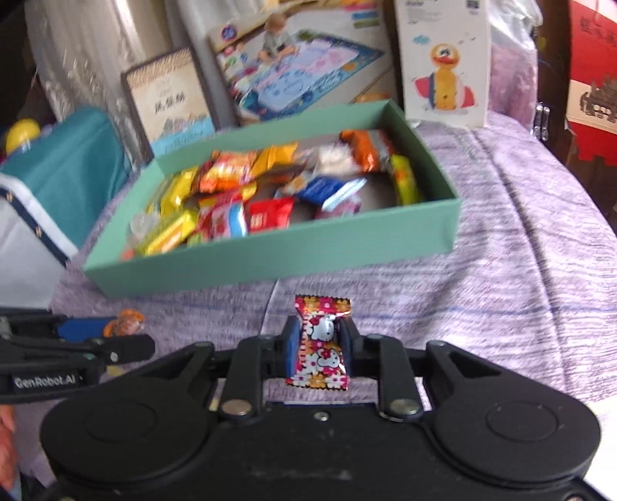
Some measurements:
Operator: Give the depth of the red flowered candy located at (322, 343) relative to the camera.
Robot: Approximately 13.1 cm
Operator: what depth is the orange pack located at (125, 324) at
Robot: Approximately 17.1 cm
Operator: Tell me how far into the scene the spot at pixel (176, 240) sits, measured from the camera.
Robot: Approximately 27.8 cm
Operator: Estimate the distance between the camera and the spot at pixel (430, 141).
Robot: Approximately 36.4 cm
